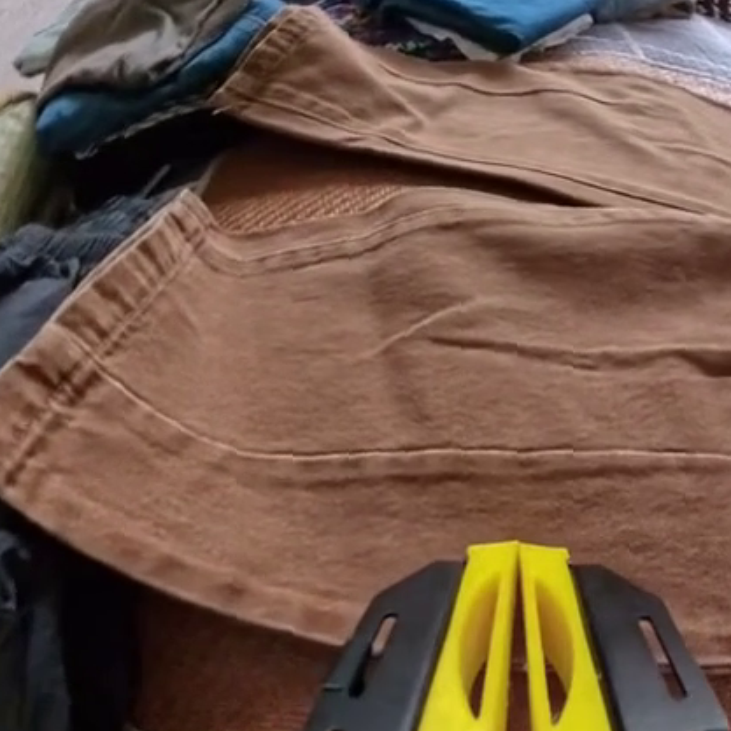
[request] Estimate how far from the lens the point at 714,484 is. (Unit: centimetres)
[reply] roughly 24.9 centimeters
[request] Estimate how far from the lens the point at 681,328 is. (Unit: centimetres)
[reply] roughly 32.7 centimeters
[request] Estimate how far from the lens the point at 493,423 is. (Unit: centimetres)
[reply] roughly 30.5 centimeters
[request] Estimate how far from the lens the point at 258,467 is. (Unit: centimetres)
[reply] roughly 32.0 centimeters
